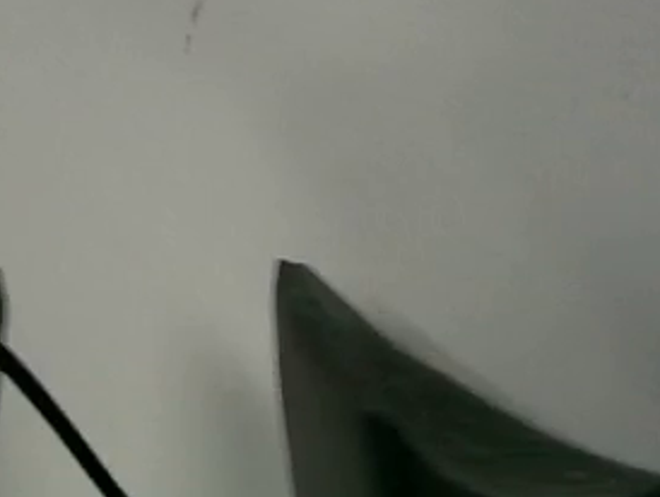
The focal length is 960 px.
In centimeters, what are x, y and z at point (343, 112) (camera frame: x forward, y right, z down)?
(19.0, 0.2, -2.7)

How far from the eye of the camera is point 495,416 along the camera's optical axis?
0.093m

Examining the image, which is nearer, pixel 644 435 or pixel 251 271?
pixel 644 435

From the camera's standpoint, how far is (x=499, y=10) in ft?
0.549

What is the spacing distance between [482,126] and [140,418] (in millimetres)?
110

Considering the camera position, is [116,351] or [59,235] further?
[59,235]

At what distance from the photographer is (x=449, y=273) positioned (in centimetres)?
16.9

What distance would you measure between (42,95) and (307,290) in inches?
6.91

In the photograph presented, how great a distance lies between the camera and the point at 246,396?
20.1 cm

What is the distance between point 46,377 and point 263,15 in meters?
0.118

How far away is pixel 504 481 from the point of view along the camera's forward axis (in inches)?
2.89

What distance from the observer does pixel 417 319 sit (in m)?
0.173

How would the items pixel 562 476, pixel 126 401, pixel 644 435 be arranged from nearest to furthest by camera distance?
pixel 562 476 → pixel 644 435 → pixel 126 401

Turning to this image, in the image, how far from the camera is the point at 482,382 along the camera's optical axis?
163 mm

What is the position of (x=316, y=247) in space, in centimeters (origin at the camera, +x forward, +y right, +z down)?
(19.2, -0.3, 0.0)

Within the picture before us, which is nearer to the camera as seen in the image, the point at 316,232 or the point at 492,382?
the point at 492,382

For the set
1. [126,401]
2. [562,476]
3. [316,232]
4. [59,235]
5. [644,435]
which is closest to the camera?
[562,476]

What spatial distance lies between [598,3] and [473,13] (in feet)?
0.077

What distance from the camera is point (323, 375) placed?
4.08 inches

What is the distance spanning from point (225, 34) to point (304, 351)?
0.121 meters

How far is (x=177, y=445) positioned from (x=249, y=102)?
0.078 metres

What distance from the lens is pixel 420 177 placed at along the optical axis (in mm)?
176

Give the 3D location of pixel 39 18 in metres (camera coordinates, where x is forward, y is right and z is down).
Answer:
(0.285, -0.091, -0.072)
